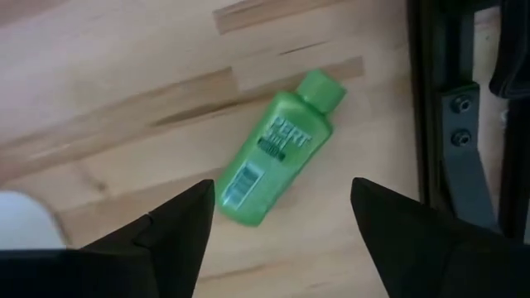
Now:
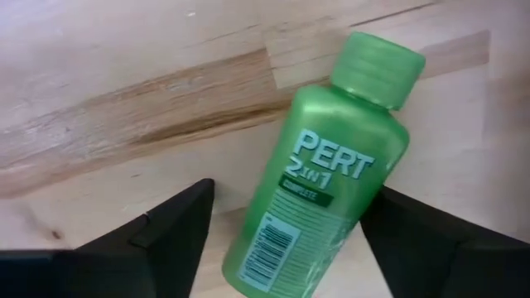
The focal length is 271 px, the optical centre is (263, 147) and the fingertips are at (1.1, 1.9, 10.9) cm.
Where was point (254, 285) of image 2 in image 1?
[230, 203]
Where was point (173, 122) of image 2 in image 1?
[175, 112]
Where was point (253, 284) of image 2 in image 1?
[230, 202]
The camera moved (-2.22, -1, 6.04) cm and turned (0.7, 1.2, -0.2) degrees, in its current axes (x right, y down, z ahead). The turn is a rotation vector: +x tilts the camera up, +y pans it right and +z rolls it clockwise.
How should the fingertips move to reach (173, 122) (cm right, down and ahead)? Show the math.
Match in image 1: (175, 112)
Lens distortion: small
Without the rotation = (175, 112) rotated by (-0.7, -1.2, 0.2) degrees = (169, 115)
Disparity in y = 115 - 122 = -7 px, too small to triangulate
Depth ≈ 9.6 cm
Right of the camera = (x - centre x) * depth / focal length = (173 - 263) * 9.6 / 271 = -3.2 cm
Down from the camera = (y - centre y) * depth / focal length = (122 - 147) * 9.6 / 271 = -0.9 cm
From the fingertips = (right, down, depth) - fingertips = (-3.2, -0.9, 9.6) - (1.1, 1.9, 10.9) = (-4.3, -2.8, -1.3) cm
Between the fingers? no
